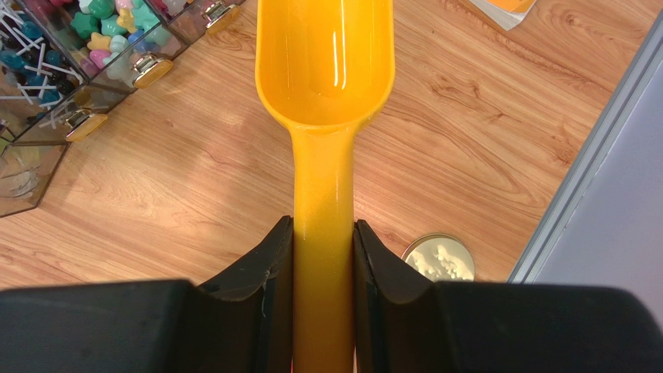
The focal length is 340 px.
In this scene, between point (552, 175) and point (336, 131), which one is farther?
point (552, 175)

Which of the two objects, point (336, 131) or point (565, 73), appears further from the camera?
point (565, 73)

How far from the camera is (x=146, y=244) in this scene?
1.169 ft

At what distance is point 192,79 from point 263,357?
331mm

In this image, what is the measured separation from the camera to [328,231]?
0.119 metres

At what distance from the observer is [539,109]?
0.364 metres

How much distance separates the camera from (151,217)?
35.3cm

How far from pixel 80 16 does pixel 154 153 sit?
13.9 cm

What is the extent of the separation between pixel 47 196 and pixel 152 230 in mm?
111

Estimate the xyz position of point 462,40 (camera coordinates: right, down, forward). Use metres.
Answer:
(0.143, -0.153, 0.350)

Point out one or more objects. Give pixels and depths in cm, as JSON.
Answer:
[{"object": "candies", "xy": [111, 30], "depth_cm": 31.1}, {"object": "yellow scoop", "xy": [326, 62], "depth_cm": 14.4}]

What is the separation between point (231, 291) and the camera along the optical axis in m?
0.068

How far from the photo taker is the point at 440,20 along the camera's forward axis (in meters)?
0.347

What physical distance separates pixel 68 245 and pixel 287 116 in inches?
14.04

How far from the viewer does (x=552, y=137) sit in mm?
369

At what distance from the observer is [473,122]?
0.362 metres

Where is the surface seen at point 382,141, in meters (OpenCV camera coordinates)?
(0.059, -0.047, 0.359)
